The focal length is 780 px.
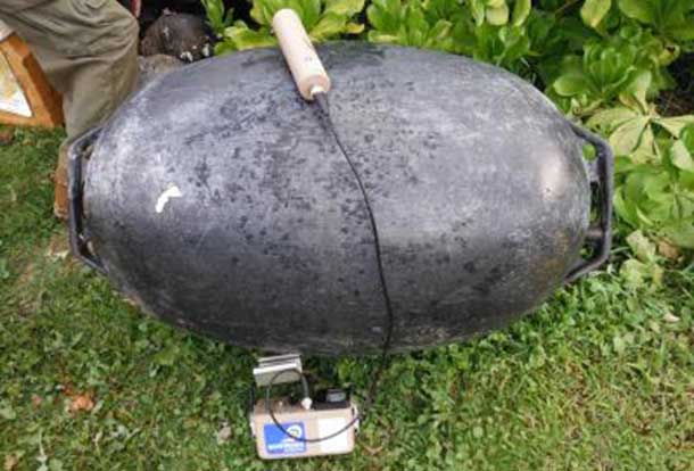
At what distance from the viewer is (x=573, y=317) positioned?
214cm

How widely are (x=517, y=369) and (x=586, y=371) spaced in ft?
0.62

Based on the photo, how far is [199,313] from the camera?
5.29ft

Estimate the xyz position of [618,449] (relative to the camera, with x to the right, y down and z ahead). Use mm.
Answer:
(687, 543, 1964)

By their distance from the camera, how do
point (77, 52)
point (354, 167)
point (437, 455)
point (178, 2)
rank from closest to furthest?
point (354, 167) → point (437, 455) → point (77, 52) → point (178, 2)

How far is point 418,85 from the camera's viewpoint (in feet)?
5.17

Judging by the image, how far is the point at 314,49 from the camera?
1707 mm

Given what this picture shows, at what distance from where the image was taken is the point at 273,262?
4.87 ft

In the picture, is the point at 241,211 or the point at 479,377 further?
the point at 479,377

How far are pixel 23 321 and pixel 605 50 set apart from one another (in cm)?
188

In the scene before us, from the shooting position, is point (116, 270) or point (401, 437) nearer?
point (116, 270)

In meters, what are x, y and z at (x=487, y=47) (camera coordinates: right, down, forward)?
(0.43, -0.57, 2.36)

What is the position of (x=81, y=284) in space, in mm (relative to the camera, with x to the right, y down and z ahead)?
(-804, 150, 2348)

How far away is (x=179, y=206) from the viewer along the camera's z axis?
150 centimetres

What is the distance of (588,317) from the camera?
2.15 m

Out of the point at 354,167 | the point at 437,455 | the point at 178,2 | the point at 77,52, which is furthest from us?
the point at 178,2

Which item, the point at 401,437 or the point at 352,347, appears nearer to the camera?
the point at 352,347

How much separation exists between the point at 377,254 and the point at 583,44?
1426mm

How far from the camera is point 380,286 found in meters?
1.49

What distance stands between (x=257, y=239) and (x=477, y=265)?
43 cm

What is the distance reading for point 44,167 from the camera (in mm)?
2748

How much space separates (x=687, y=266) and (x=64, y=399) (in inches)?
70.8

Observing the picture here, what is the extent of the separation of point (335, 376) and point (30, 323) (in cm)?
92
